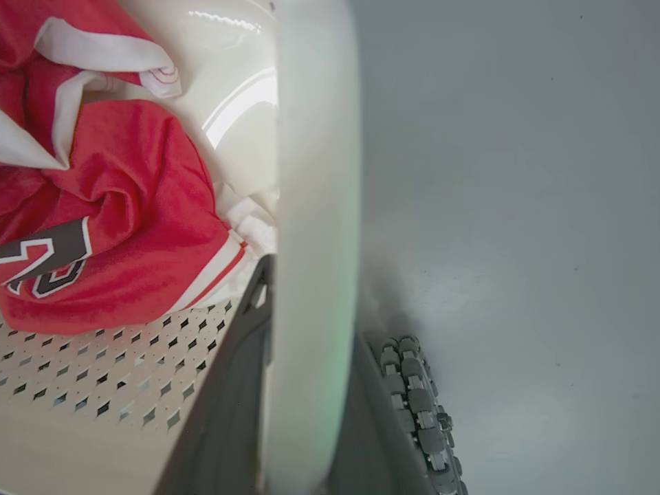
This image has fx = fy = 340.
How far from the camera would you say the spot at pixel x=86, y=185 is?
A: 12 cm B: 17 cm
B
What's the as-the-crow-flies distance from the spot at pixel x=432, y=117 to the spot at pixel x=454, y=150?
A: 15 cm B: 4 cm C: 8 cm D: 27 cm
B
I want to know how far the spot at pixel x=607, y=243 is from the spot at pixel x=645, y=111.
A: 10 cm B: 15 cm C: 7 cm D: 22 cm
B
